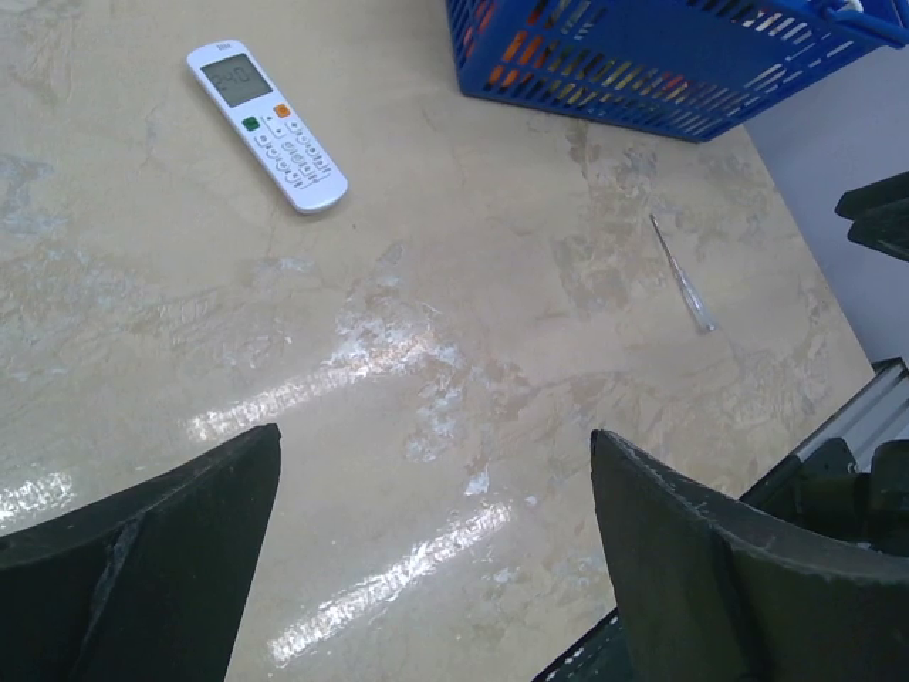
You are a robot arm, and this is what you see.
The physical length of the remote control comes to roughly 145 millimetres.
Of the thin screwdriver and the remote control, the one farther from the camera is the thin screwdriver.
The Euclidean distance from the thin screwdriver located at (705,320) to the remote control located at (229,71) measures 488 millimetres.
